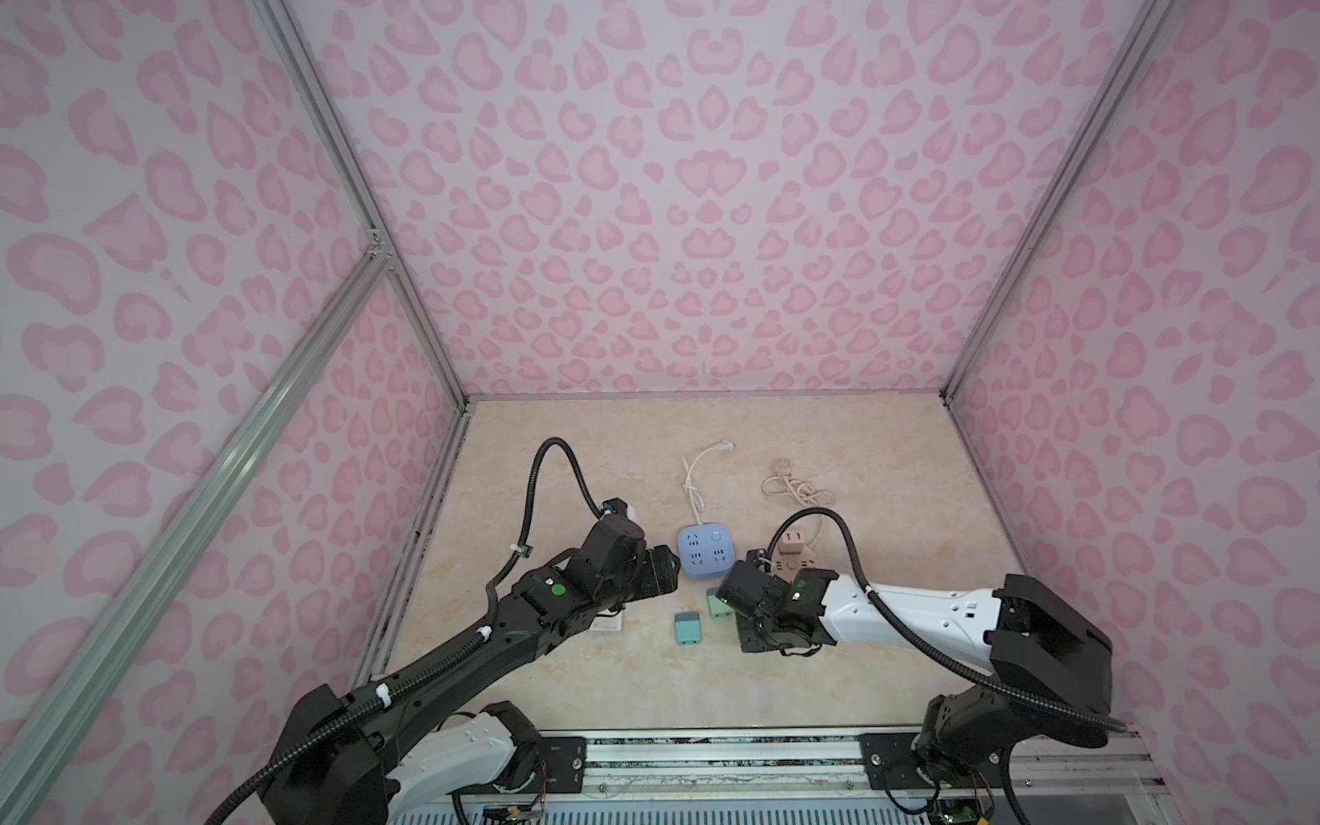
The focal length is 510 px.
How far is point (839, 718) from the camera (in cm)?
79.0
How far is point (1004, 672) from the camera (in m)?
0.427
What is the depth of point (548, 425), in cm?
119.5
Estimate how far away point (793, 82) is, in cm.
79.2
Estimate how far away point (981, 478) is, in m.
1.129
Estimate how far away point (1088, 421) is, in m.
0.875
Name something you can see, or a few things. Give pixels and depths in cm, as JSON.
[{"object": "teal plug adapter", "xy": [689, 627], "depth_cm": 86.2}, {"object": "aluminium base rail", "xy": [751, 771], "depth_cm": 75.1}, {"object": "aluminium frame diagonal bar", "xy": [157, 564], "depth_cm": 53.2}, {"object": "pink power strip cable", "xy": [778, 475], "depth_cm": 105.6}, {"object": "white power strip cable", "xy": [724, 445], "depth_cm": 111.2}]
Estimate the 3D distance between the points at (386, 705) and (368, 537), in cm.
59.7
